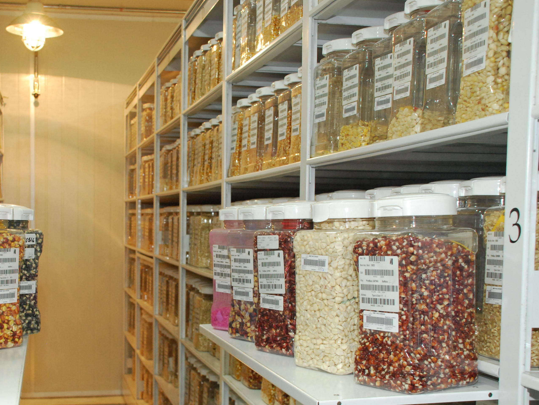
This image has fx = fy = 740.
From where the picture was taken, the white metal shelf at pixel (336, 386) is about 92.8 centimeters away.
